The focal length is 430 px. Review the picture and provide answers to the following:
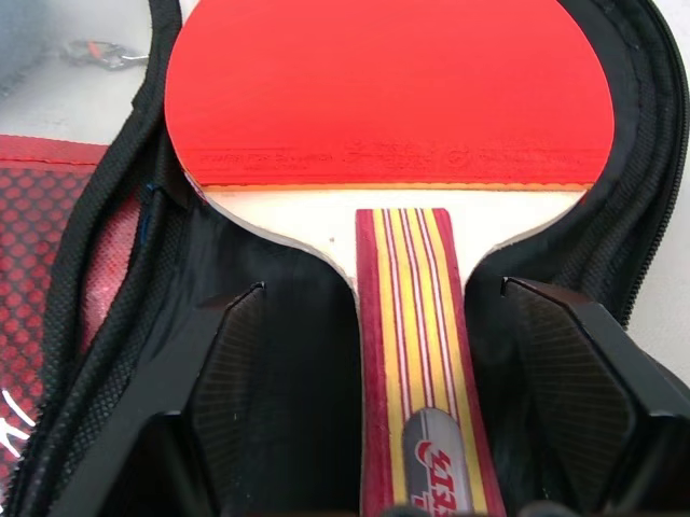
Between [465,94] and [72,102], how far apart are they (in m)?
0.136

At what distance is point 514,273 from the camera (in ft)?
0.397

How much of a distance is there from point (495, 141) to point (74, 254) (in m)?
0.127

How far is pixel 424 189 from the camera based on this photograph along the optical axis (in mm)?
124

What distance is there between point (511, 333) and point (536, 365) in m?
0.024

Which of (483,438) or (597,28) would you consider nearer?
(483,438)

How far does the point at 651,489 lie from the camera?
0.061 m

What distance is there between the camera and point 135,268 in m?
0.116

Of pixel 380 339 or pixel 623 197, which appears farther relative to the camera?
pixel 623 197

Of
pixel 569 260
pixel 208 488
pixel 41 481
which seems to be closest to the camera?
pixel 208 488

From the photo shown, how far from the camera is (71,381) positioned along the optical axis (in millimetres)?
103

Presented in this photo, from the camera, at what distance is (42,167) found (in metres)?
0.129

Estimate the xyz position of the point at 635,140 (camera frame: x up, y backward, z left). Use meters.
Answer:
(0.041, -0.148, -0.103)

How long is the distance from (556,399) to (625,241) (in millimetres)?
77

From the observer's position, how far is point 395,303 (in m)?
0.102

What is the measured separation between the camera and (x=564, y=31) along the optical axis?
0.475ft

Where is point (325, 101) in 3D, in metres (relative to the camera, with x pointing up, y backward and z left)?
(0.049, -0.132, 0.005)
